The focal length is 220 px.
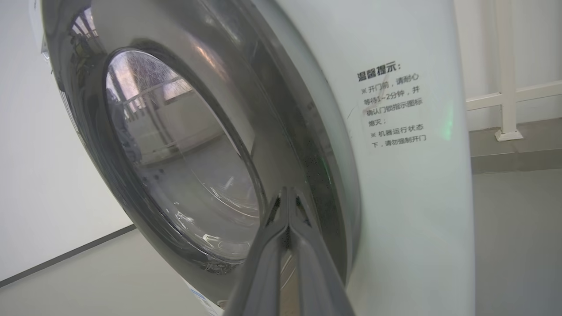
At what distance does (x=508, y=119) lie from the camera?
22.81 inches

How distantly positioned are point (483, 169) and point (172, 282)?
3.433ft

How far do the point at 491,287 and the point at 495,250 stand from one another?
0.326 ft

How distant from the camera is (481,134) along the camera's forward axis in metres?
0.661

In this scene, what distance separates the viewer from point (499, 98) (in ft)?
1.900

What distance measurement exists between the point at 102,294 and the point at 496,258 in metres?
1.246

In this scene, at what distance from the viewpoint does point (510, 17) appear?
0.496 metres

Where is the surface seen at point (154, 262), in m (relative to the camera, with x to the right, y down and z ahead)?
(-0.527, 0.434, 0.893)

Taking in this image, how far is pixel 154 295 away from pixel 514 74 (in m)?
1.259

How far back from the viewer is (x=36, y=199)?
1.116 m

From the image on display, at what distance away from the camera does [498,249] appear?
1.481ft

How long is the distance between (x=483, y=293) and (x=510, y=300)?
1.57 inches

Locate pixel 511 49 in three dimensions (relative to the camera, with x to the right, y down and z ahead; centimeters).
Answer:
(58.8, -27.8, 52.0)

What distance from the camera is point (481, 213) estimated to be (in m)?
0.543

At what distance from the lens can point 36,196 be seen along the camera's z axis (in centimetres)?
111.3

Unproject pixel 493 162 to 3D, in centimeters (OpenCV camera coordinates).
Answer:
(61.3, 1.3, 60.6)

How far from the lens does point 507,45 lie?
20.51 inches
